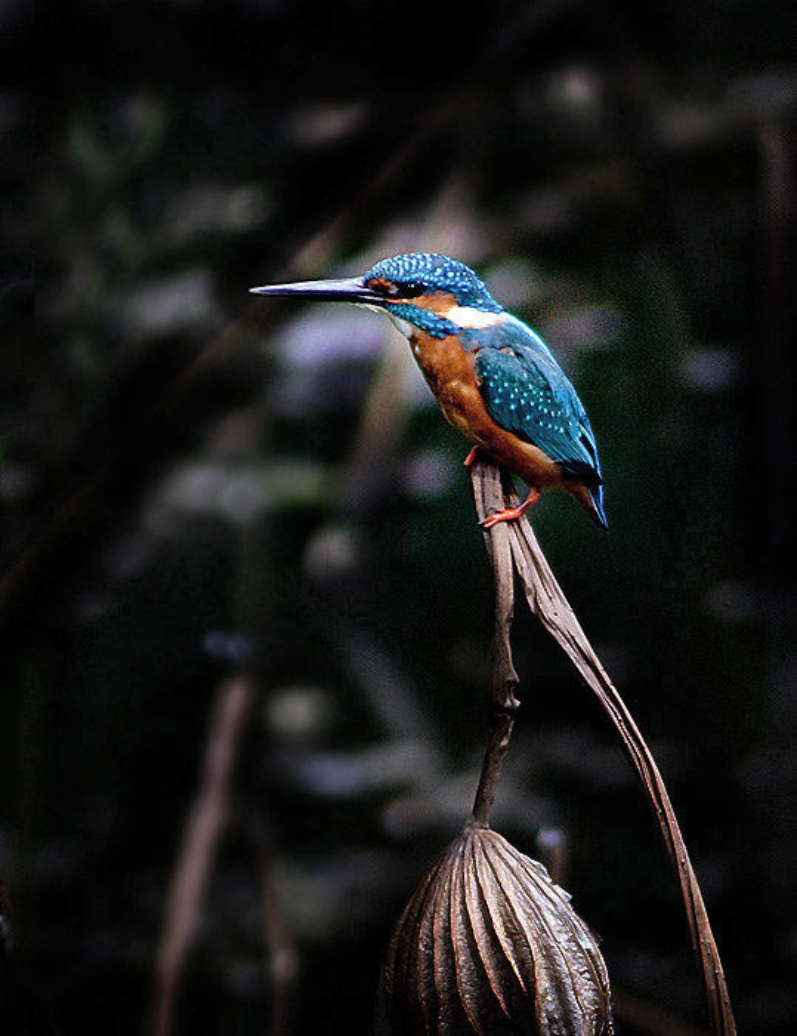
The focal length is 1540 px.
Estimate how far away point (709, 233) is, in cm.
62.5
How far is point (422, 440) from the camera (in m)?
0.632
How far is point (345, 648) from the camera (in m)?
0.633
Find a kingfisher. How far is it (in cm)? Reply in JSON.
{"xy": [481, 373], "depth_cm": 47.9}
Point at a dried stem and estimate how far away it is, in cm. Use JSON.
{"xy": [499, 643], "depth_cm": 47.2}
